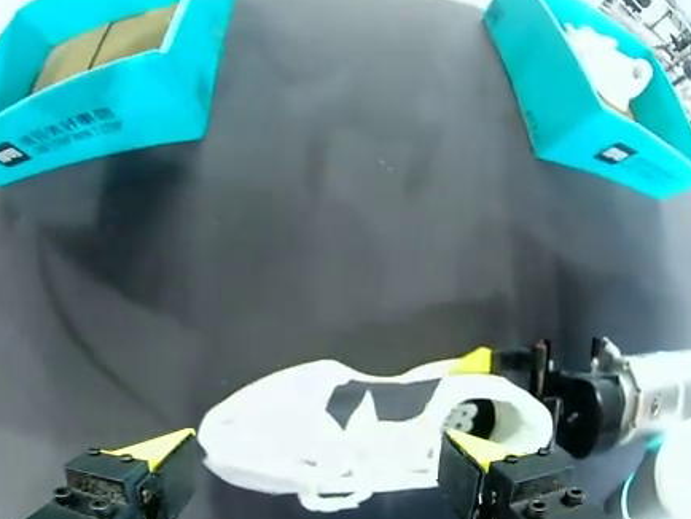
please estimate depth for the spot at (486, 188)
a. 36.5 centimetres
b. 7.8 centimetres
c. 79.2 centimetres
d. 16.9 centimetres
Answer: a.
please estimate depth for the spot at (551, 93)
a. 32.7 centimetres
b. 17.0 centimetres
Answer: a.
please estimate depth for the spot at (324, 464)
a. 67.9 centimetres
b. 20.7 centimetres
c. 37.5 centimetres
d. 11.4 centimetres
Answer: b.
please estimate depth for the spot at (398, 499)
a. 28.5 centimetres
b. 18.3 centimetres
Answer: a.
